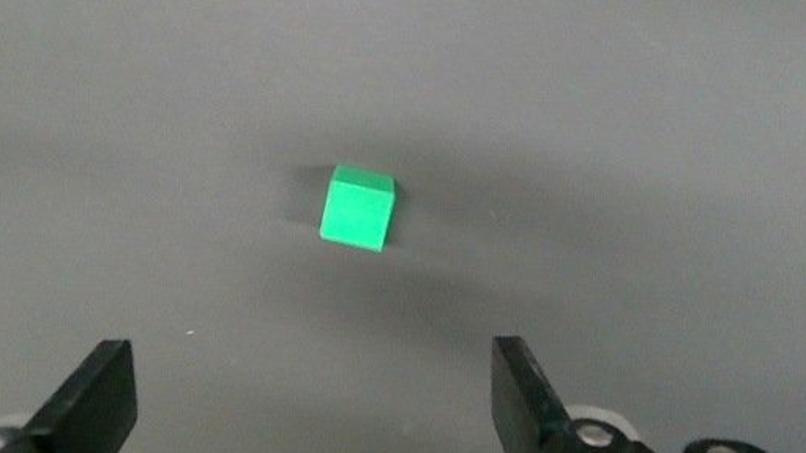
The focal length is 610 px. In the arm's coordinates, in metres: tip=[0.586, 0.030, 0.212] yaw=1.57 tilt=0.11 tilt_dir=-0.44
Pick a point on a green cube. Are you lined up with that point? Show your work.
Green cube: pixel (360, 209)
Where the gripper would land: (351, 196)
Error right in the image ≈ 0.006 m
Error up in the image ≈ -0.007 m
Image right, in the arm's axes = (cos(yaw), sin(yaw)) = (cos(1.57), sin(1.57)) = (0.001, 1.000)
Image up, in the arm's axes = (-sin(yaw), cos(yaw)) = (-1.000, 0.001)
Move = error right × image right + error up × image up = 0.006 × (0.001, 1.000) + (-0.007) × (-1.000, 0.001) = (0.007, 0.006) m
Goal = tip + move = (0.586, 0.030) + (0.007, 0.006) = (0.593, 0.036) m
Distance to move = √(0.007² + 0.006²) = 0.009 m
Lined up (within 0.02 m)? 0.009 < 0.02, so yes
